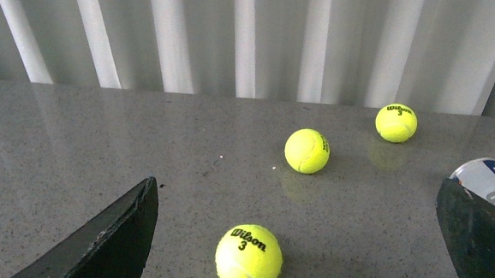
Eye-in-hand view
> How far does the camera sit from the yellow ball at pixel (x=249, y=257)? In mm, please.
Approx. 321 millimeters
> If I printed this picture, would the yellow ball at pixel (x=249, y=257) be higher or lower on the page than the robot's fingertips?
Lower
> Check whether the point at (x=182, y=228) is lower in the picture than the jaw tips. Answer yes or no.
Yes
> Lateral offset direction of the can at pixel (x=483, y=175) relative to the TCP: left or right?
Right
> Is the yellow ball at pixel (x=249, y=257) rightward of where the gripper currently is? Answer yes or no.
No
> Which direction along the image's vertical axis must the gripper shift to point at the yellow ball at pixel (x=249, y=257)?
Down
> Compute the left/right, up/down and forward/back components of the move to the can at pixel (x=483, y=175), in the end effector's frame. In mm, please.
225 millimeters right, then 161 millimeters down, then 204 millimeters forward
